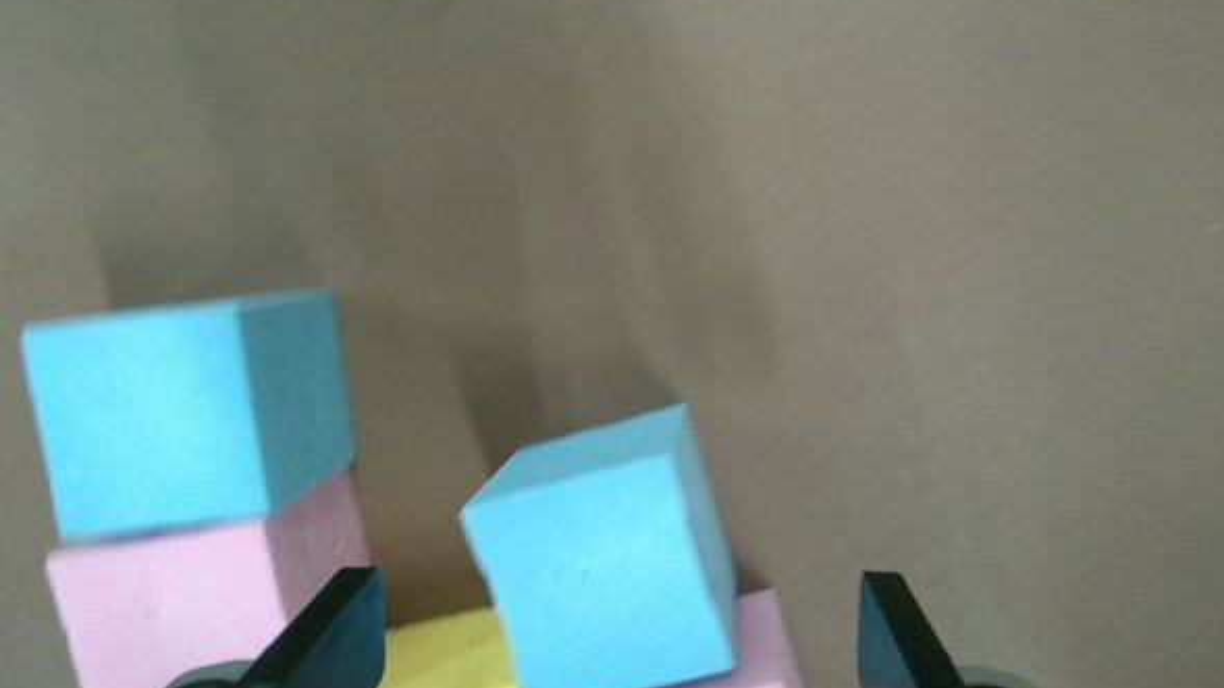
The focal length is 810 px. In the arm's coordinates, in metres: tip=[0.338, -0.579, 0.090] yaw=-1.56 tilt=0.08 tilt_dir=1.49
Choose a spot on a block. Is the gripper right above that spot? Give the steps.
Block: pixel (188, 416)
Spot straight below the gripper: (639, 557)
Offset right in the image ≈ -0.123 m
Offset up in the image ≈ 0.032 m
Image right, in the arm's axes = (cos(yaw), sin(yaw)) = (cos(-1.56), sin(-1.56)) = (0.011, -1.000)
Image up, in the arm's axes = (-sin(yaw), cos(yaw)) = (1.000, 0.011)
Move = offset right × image right + offset up × image up = -0.123 × (0.011, -1.000) + 0.032 × (1.000, 0.011) = (0.031, 0.123) m
Target = tip + move = (0.338, -0.579) + (0.031, 0.123) = (0.369, -0.456) m
Length of the move = √(0.031² + 0.123²) = 0.127 m
Lined up (within 0.02 m)? 0.127 ≥ 0.02, so no
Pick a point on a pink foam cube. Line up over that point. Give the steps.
Pink foam cube: pixel (163, 605)
Spot straight below the gripper: (639, 557)
Offset right in the image ≈ -0.133 m
Offset up in the image ≈ -0.021 m
Image right, in the arm's axes = (cos(yaw), sin(yaw)) = (cos(-1.56), sin(-1.56)) = (0.011, -1.000)
Image up, in the arm's axes = (-sin(yaw), cos(yaw)) = (1.000, 0.011)
Move = offset right × image right + offset up × image up = -0.133 × (0.011, -1.000) + (-0.021) × (1.000, 0.011) = (-0.022, 0.133) m
Target = tip + move = (0.338, -0.579) + (-0.022, 0.133) = (0.316, -0.446) m
Length of the move = √((-0.022)² + 0.133²) = 0.135 m
Lined up to begin with (within 0.02 m)? 0.135 ≥ 0.02, so no
